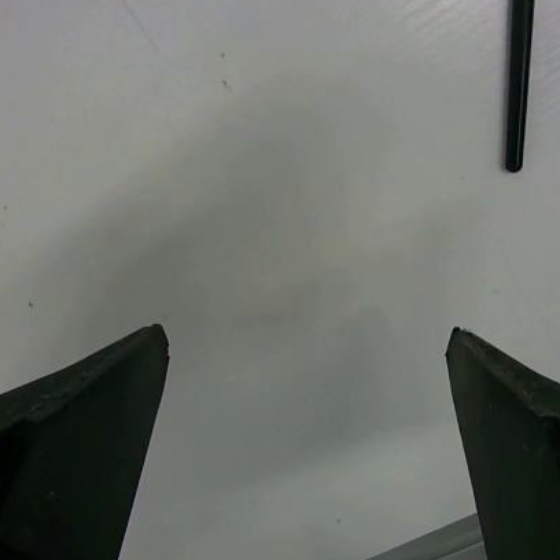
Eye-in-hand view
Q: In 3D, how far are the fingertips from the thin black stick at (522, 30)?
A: Approx. 11.5 centimeters
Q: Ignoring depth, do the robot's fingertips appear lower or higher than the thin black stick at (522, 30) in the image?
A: Lower
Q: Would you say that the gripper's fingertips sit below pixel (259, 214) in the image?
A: Yes
